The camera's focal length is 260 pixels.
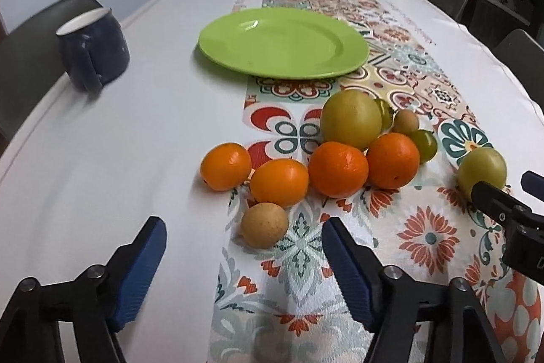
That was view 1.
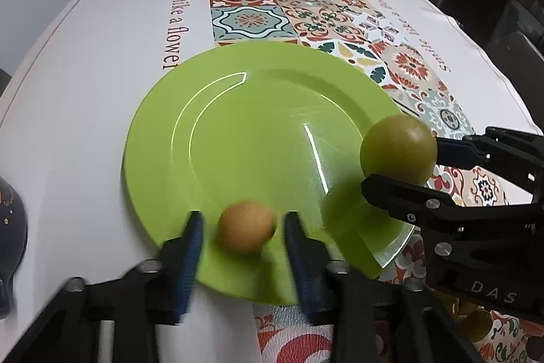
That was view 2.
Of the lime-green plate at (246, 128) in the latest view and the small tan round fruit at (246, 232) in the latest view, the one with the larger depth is the lime-green plate.
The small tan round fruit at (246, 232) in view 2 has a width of 0.03 m.
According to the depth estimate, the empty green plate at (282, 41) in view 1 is 0.32 m from the camera.
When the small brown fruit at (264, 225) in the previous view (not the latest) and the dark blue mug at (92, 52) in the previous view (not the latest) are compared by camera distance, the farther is the dark blue mug.
